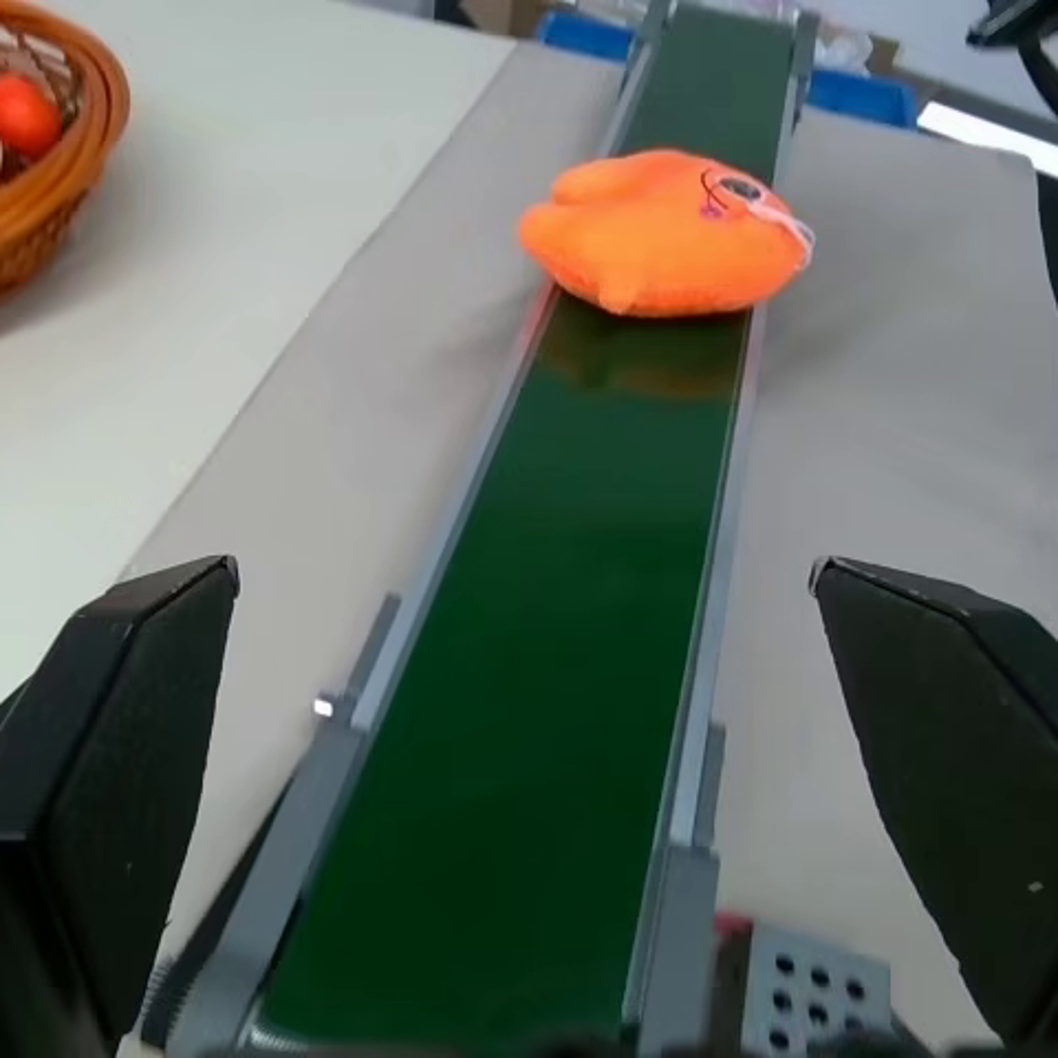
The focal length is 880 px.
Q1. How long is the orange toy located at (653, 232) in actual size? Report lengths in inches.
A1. 4.4 inches

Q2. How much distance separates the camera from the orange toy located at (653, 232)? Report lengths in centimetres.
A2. 32.5 centimetres

